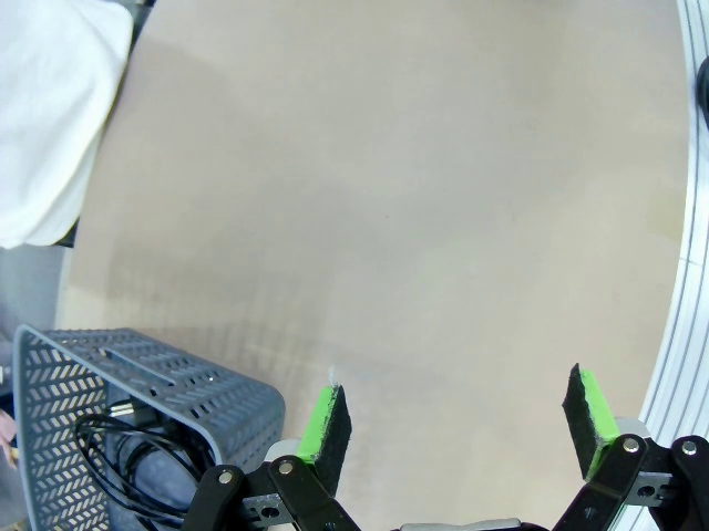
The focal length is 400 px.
### Give an estimate of the distance between the surface at 239,154 and the surface at 178,383. Use cm. Round it.
Around 20 centimeters

### Give an estimate of the distance between the surface at 352,447 and the surface at 689,294. Use cm. Round it.
Around 32 centimeters

### Give an estimate of the distance between the surface at 370,479 and the surface at 666,45. Use cm. Round it.
Around 50 centimeters

### How far into the scene is the surface at 533,287, counting from the camera? Use cm. Round it.
Around 29 centimeters

### What distance separates the surface at 666,45 from the camera? Use cm. Round it.
Around 26 centimeters

### How far away from the viewer does the surface at 370,479 sit? Use cm. Round it.
Around 31 centimeters

